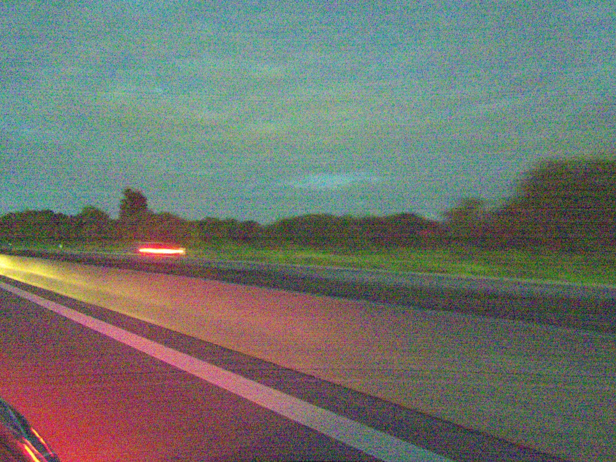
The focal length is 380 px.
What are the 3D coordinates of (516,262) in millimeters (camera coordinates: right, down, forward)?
(13083, 1926, 23598)

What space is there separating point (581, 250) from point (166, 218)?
53.1m

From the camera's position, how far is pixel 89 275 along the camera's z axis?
946 centimetres

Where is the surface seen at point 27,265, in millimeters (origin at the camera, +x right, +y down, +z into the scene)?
(-9719, 1161, 13682)

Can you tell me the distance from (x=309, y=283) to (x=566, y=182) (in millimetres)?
20885

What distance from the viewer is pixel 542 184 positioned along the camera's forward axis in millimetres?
23461

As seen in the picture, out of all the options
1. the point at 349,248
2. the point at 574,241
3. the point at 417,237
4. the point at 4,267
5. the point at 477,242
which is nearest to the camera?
the point at 4,267

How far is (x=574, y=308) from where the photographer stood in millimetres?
4474

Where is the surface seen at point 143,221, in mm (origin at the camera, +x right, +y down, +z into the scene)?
(-27127, -1564, 64297)

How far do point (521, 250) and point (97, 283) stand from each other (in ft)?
79.6

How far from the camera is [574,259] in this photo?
21850 mm

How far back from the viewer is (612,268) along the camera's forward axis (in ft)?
66.1

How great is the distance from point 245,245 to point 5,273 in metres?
30.2

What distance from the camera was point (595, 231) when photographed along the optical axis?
834 inches

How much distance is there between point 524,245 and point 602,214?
14.8 ft

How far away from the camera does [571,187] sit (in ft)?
73.9

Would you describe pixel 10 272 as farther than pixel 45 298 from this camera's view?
Yes

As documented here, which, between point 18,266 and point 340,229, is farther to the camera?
point 340,229

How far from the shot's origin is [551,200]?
22.9 m

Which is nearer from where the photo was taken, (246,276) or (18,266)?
(246,276)

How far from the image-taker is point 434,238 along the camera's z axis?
28662 mm

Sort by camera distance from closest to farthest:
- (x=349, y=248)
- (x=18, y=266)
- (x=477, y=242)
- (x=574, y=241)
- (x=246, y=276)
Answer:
(x=246, y=276), (x=18, y=266), (x=574, y=241), (x=477, y=242), (x=349, y=248)

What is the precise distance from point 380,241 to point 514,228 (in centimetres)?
1022
